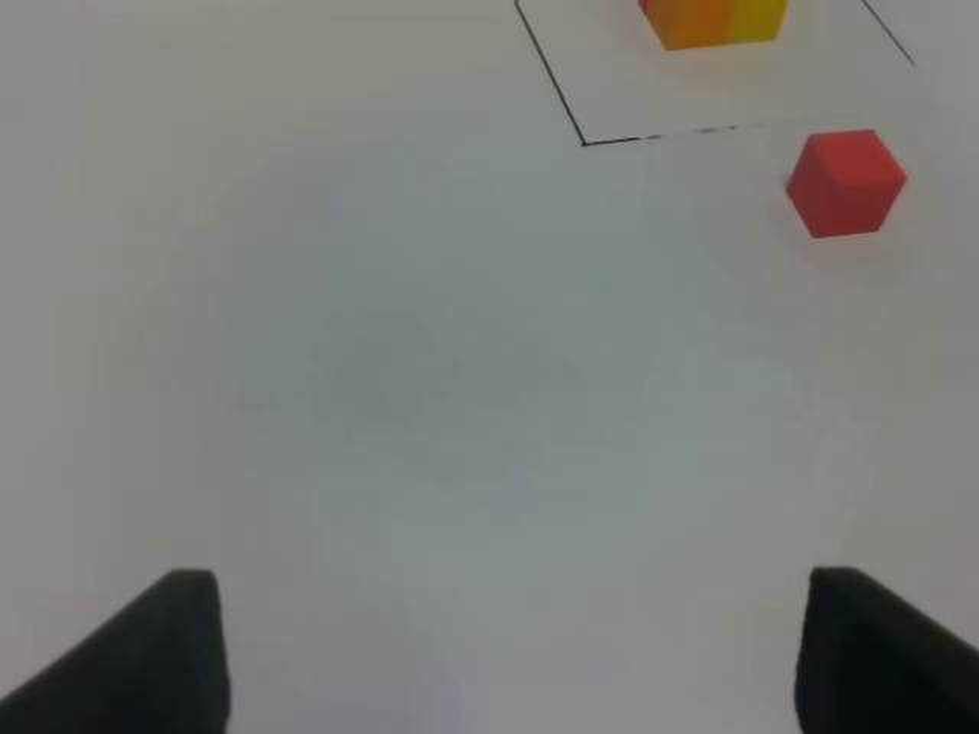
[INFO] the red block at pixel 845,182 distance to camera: 47.8 cm.
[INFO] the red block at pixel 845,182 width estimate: 6.3 cm.
